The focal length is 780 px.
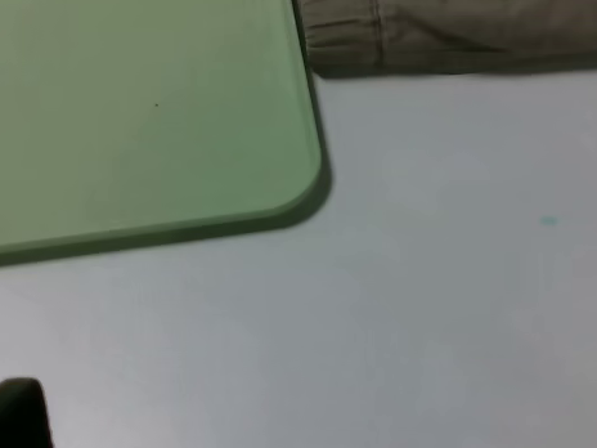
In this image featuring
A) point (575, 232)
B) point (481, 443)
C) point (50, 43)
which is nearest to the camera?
point (481, 443)

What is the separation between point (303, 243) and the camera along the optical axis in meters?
0.393

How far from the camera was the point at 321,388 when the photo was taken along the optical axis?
1.163 feet

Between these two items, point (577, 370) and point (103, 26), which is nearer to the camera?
point (577, 370)

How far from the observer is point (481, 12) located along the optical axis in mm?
441

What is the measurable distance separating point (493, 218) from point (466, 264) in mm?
32

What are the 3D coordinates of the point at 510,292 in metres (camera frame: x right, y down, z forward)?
(0.103, 0.034, 0.376)

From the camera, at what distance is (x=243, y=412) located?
35.0cm

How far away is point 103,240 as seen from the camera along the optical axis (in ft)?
1.289

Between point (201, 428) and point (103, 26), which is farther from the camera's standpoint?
point (103, 26)

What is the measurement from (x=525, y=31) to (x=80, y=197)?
25.9cm

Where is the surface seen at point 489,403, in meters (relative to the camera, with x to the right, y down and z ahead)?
(0.086, 0.081, 0.349)

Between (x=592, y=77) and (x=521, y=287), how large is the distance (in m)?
0.144

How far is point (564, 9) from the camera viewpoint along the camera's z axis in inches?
17.56

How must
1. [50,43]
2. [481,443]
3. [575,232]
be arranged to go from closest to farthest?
[481,443] < [575,232] < [50,43]

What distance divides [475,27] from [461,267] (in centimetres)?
14.2

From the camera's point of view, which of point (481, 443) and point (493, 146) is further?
point (493, 146)

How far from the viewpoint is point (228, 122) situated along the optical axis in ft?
1.403

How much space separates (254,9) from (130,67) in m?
0.082

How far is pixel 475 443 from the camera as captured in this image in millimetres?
340

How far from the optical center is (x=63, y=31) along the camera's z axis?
465 millimetres

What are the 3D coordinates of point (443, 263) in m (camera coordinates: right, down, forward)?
(0.072, 0.020, 0.385)

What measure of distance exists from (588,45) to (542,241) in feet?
0.424
